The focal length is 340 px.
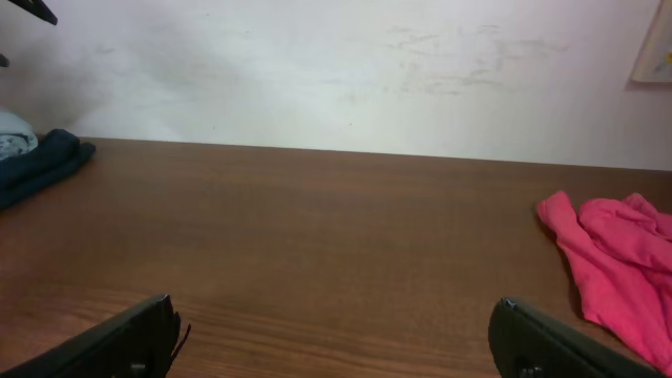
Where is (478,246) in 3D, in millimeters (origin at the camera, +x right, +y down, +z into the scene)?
(165, 66, 386)

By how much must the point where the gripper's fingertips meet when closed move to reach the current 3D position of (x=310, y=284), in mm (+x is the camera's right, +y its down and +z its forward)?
(-22, 61, 246)

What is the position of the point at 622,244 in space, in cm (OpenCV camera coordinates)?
(30.3, 5.9, 35.3)

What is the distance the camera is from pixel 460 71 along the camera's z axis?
53.0 centimetres

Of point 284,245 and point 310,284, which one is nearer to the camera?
point 310,284

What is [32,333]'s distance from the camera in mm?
292

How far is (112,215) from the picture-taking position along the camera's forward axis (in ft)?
1.479

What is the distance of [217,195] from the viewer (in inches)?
19.45

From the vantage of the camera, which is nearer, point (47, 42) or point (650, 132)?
point (650, 132)

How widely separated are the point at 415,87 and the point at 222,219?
1.192 feet

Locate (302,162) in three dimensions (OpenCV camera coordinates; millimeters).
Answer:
(-52, -44, 591)

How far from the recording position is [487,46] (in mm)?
506

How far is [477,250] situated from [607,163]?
1.178 feet

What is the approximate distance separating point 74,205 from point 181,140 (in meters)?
0.245

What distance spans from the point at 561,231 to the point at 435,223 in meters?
0.137

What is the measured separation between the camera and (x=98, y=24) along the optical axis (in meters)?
0.596

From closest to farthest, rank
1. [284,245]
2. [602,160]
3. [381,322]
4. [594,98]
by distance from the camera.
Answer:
[381,322] → [284,245] → [594,98] → [602,160]

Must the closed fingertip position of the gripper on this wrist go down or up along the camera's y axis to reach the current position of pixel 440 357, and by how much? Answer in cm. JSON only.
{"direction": "down", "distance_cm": 10.0}

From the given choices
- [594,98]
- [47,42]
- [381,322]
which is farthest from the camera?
[47,42]

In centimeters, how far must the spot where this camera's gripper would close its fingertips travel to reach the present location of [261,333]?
22.4

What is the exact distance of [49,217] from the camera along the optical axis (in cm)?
45.0

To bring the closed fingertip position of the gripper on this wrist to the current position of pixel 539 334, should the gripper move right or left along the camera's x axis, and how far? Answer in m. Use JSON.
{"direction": "right", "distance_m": 0.045}

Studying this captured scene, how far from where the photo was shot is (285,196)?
48.8cm

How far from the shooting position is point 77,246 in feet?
1.300

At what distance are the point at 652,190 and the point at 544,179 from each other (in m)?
0.140

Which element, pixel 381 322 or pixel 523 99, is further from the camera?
pixel 523 99

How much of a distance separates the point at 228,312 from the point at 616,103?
2.010 ft
